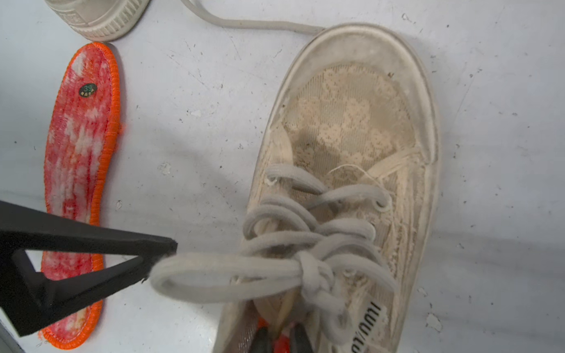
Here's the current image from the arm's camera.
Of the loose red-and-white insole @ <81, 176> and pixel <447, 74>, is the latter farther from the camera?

Nope

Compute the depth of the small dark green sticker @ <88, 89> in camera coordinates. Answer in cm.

About 24.3 centimeters

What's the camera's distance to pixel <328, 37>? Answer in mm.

About 147 millimeters

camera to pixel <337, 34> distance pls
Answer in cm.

About 14.5 centimeters

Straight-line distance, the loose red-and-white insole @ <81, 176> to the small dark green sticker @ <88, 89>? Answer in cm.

About 7.5 centimeters

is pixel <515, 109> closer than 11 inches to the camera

Yep

